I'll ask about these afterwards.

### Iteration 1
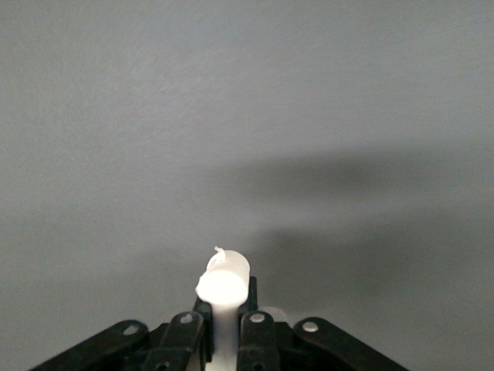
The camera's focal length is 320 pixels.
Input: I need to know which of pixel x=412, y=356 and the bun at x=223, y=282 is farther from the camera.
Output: pixel x=412, y=356

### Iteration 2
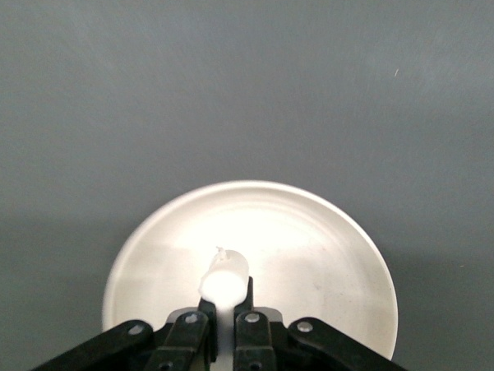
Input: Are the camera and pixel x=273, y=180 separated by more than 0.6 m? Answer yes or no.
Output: no
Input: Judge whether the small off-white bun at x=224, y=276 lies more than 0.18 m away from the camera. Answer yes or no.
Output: no
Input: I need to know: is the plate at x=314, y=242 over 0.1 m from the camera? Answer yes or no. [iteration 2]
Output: yes
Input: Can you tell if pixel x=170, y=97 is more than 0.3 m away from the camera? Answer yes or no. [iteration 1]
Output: no
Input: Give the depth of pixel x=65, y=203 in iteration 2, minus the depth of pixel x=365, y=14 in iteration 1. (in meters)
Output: 0.048 m
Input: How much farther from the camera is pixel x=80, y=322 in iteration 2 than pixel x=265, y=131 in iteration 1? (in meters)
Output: 0.043 m
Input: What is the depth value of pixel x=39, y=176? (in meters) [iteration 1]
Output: 0.226 m
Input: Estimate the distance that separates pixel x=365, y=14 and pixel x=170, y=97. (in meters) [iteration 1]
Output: 0.135 m
